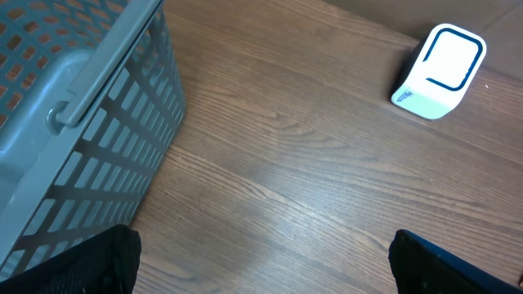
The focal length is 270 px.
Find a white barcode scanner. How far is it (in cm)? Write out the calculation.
Pixel: (449, 54)
Edges: (412, 57), (468, 86)
Apparent span = sqrt((468 - 412)**2 + (86 - 57)**2) = 63 px
Real span ~ 9.3 cm
Depth = focal length * real span / apparent span = 270 * 9.3 / 63 = 39.9 cm
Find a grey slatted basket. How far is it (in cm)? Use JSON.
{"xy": [93, 102], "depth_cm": 16.2}
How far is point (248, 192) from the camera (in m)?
0.421
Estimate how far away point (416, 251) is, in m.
0.082
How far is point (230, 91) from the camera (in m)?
0.460
